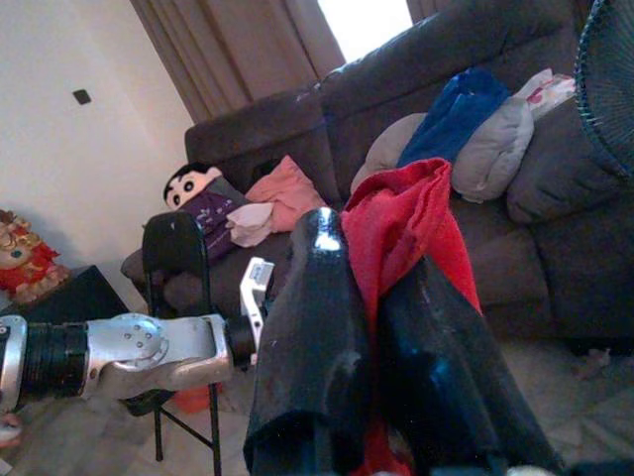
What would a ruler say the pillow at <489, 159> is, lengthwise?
About 10.1 in.
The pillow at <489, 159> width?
About 4.9 in.
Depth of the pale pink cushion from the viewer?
About 56.8 in.
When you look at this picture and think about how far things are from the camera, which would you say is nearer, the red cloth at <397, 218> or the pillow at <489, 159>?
The red cloth.
